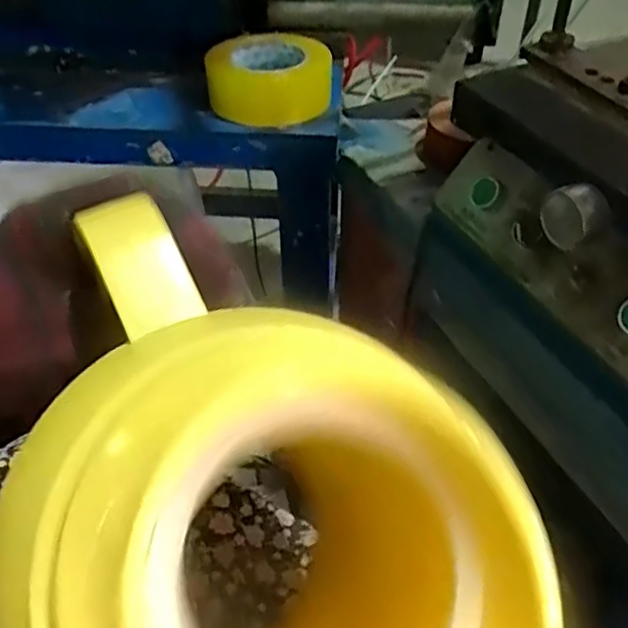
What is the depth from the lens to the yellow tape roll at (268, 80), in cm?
67.0
